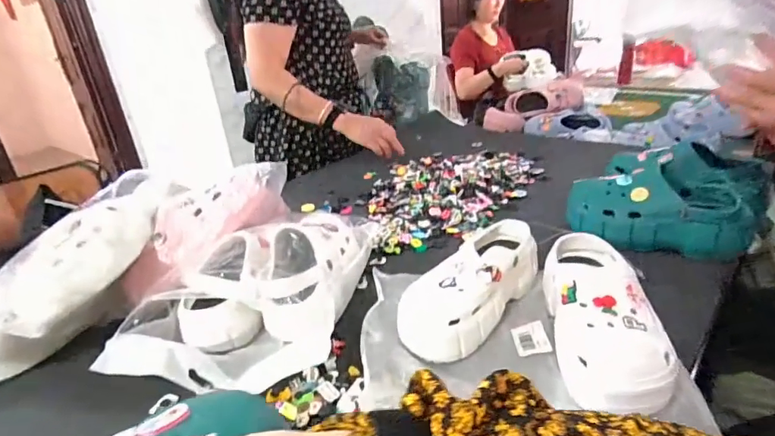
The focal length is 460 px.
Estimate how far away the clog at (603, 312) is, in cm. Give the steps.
Opposite edges: (563, 235), (652, 415)
Real size ≈ 23.7 cm
Size in the image = √((652 - 563)² + (415 - 235)²) = 201 px
Distance = focal length × real size / size in the image = 460 × 23.7 / 201 = 54.2 cm
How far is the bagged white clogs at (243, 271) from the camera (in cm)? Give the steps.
Opposite edges: (90, 369), (375, 231)
Real size ≈ 45.4 cm
Size in the image = √((375 - 90)² + (369 - 231)²) = 317 px
Distance = focal length × real size / size in the image = 460 × 45.4 / 317 = 65.9 cm
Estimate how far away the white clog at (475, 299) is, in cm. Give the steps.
Opposite edges: (404, 347), (535, 242)
Real size ≈ 23.0 cm
Size in the image = √((535 - 404)² + (347 - 242)²) = 168 px
Distance = focal length × real size / size in the image = 460 × 23.0 / 168 = 63.0 cm
